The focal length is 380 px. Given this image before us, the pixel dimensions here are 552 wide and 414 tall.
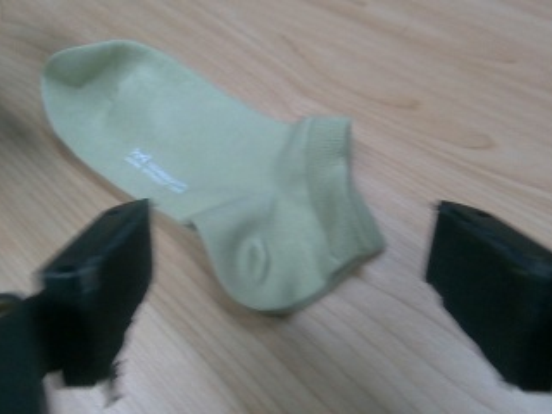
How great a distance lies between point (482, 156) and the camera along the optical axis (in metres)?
0.193

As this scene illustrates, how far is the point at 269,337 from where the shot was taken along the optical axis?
0.153m

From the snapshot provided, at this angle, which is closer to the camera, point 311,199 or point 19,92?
point 311,199

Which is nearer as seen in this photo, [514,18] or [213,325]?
[213,325]

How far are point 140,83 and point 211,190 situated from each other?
82 mm

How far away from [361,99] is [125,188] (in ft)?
0.455

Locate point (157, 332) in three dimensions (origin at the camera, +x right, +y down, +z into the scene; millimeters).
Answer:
(-50, 53, 155)

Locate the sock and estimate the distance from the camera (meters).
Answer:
(233,181), 0.191 meters

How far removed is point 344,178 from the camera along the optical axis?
17.0 centimetres

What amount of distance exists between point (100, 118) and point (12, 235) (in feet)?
0.267

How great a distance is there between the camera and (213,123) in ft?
0.685

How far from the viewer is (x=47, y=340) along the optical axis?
65mm

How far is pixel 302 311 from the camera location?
0.519ft

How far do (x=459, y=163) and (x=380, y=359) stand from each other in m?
0.105

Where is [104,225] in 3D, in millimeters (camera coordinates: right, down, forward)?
(-38, 4, 80)

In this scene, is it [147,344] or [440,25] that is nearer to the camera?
[147,344]

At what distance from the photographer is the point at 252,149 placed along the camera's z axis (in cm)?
20.0

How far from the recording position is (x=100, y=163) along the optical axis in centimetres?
19.9
